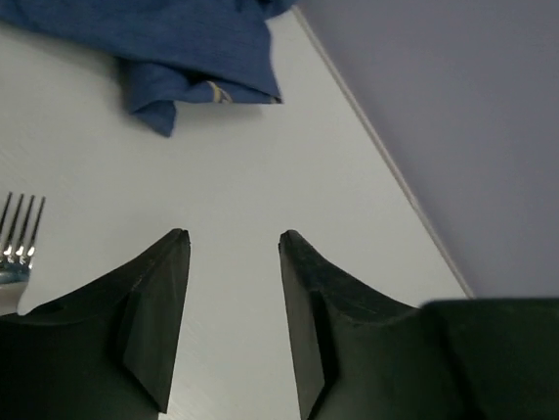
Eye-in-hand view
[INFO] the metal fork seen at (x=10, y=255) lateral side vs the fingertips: left
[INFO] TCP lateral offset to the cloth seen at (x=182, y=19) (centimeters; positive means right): -5
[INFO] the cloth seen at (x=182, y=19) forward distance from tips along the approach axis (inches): 9
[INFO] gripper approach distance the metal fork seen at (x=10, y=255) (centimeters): 4
